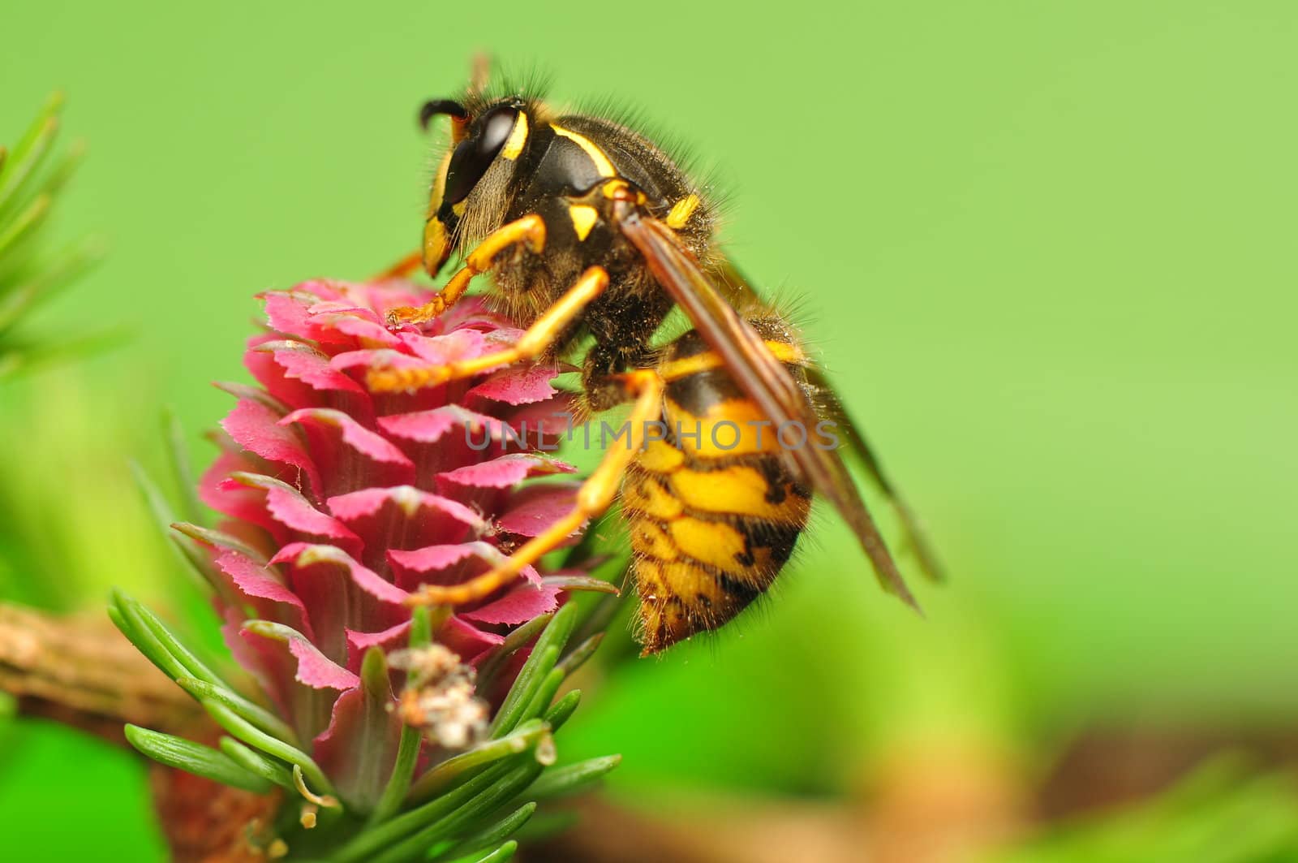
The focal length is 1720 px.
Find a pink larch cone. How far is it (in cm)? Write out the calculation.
Pixel: (370, 507)
Edge pixels: (339, 791), (417, 289)
Span in the image = √((417 − 339)² + (791 − 289)²) = 508 px
Actual span ≈ 1.1 cm
Distance = focal length × actual span / span in the image = 1720 × 1.1 / 508 = 3.7 cm
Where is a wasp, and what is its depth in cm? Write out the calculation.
Pixel: (687, 393)
Edge pixels: (465, 92), (913, 603)
Span in the image = √((913 − 465)² + (603 − 92)²) = 680 px
Actual span ≈ 1.8 cm
Distance = focal length × actual span / span in the image = 1720 × 1.8 / 680 = 4.6 cm
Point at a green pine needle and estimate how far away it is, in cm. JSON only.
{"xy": [195, 759], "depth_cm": 3.6}
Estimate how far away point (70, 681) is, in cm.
4.0
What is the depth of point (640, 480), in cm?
4.6
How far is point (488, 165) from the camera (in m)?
0.048
